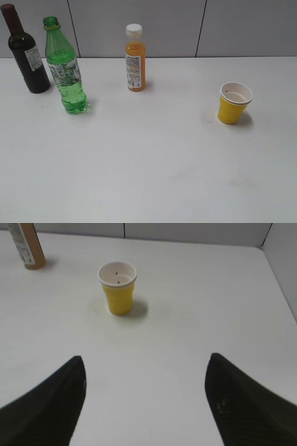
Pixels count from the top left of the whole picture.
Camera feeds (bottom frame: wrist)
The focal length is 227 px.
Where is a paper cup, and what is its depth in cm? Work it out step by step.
Position in the image: (117, 293)
Edge pixels: (117, 261), (117, 315)
Apparent span = 315 - 261 = 54 px
Physical span ~ 10.3 cm
Distance from the camera = focal length * physical span / apparent span = 227 * 10.3 / 54 = 43.3 cm
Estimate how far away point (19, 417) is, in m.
0.07
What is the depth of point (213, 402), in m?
0.11
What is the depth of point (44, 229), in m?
0.66
